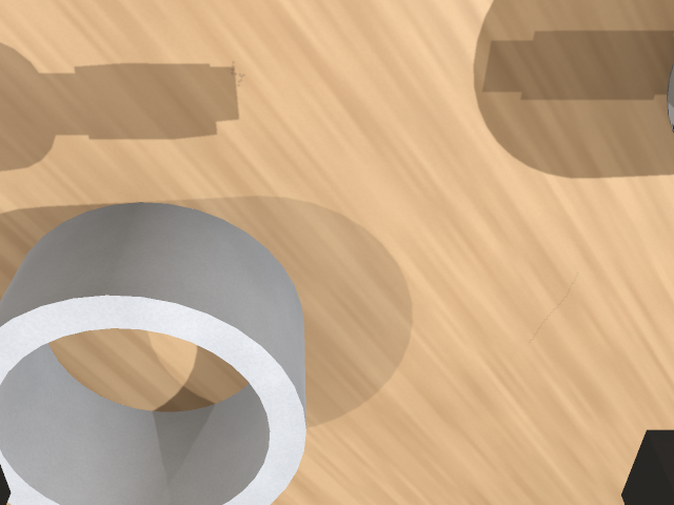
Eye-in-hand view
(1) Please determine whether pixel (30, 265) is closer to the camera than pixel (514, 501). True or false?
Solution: True
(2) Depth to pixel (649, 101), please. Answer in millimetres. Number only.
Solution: 215
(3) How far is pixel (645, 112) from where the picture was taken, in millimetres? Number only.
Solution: 217
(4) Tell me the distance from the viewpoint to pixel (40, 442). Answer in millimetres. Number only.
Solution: 231
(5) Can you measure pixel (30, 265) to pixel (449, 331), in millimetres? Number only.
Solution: 135
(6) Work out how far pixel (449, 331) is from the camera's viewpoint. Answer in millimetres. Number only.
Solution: 257
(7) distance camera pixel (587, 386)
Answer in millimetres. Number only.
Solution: 274
